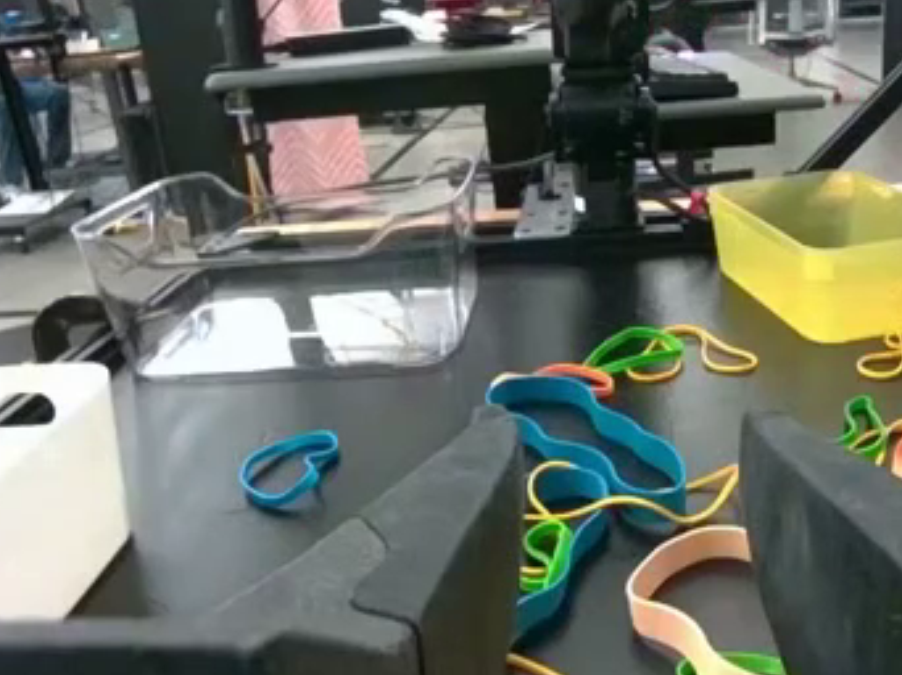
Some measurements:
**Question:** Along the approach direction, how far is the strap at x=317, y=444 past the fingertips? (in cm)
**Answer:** ~31.8 centimeters.

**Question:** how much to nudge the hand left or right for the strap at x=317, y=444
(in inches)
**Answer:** 5.6 inches to the left.

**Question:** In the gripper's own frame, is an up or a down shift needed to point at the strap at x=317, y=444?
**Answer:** Down.

